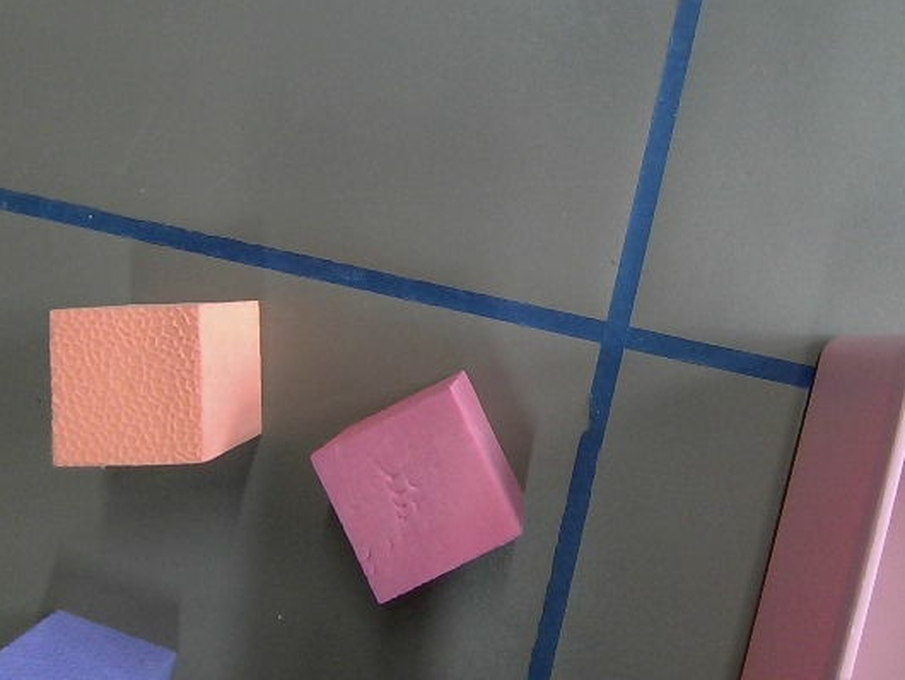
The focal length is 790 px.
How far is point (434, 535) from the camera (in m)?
0.295
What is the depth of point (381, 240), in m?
0.356
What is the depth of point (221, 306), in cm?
31.8
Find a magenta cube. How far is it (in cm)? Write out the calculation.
Location: (419, 482)
Opposite edges: (385, 410), (459, 566)
Span in the image = √((459 − 385)² + (566 − 410)²) = 173 px
True span ≈ 6.4 cm
Distance from the camera = focal length × true span ÷ span in the image = 790 × 6.4 ÷ 173 = 29.2 cm
